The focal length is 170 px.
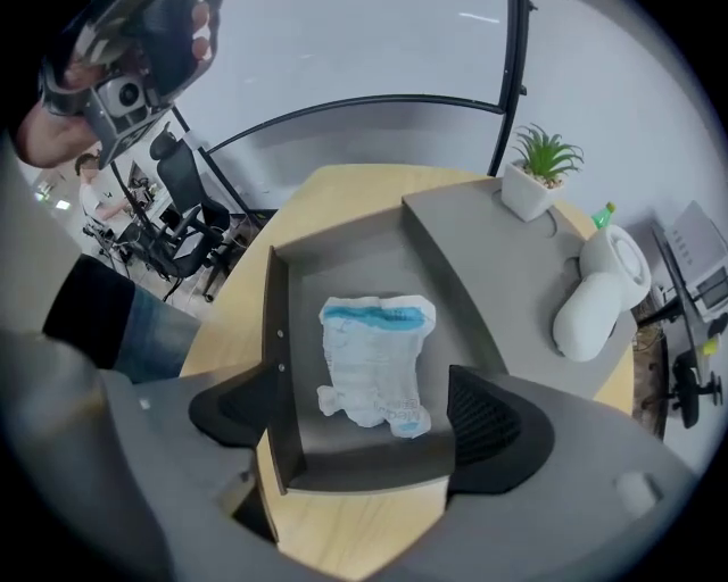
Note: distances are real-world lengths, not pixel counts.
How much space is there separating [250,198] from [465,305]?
1.763 m

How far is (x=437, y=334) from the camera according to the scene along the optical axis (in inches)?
5.65

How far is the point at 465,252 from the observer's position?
12.2 cm

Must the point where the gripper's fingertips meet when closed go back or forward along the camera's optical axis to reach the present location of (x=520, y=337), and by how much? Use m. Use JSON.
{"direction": "back", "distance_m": 0.020}

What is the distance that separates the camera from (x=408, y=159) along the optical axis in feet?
2.179

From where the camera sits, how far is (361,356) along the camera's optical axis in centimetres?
11.8

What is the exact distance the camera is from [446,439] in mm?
111

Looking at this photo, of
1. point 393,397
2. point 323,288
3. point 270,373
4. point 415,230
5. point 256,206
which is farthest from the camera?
point 256,206

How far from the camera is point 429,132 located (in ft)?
1.707

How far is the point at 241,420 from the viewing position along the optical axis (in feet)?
0.162

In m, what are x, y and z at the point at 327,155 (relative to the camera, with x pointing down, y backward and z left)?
(-0.700, -0.765, 0.194)

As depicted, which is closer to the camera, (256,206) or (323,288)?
(323,288)

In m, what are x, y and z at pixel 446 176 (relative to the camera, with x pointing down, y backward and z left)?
(-0.195, -0.254, -0.145)

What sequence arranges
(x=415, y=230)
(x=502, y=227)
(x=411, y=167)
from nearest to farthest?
(x=502, y=227) < (x=415, y=230) < (x=411, y=167)

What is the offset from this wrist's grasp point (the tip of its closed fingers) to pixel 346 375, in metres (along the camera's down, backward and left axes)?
(0.009, -0.006, 0.005)

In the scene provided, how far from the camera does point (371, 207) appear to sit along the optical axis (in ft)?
0.790

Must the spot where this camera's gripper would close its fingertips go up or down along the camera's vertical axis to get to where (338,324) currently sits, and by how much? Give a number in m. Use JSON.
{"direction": "up", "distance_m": 0.024}

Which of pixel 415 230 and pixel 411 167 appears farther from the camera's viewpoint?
pixel 411 167

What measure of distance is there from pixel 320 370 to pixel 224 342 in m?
0.142

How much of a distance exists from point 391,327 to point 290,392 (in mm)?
123

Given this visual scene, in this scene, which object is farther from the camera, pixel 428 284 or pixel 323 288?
pixel 323 288

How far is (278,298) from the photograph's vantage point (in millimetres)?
182

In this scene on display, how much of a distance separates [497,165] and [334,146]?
72.9cm

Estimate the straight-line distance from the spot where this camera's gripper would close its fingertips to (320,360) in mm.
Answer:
67

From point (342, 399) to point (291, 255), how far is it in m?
0.175

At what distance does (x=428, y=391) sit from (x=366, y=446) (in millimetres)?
73

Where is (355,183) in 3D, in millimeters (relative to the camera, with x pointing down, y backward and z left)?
(-188, -283, 15)
